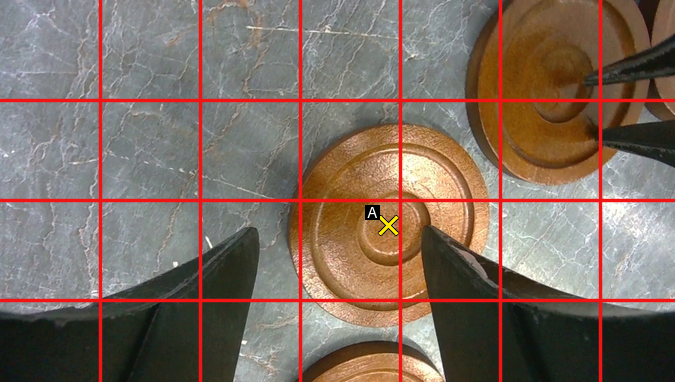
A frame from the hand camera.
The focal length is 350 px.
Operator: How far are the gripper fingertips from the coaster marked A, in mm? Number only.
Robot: 41
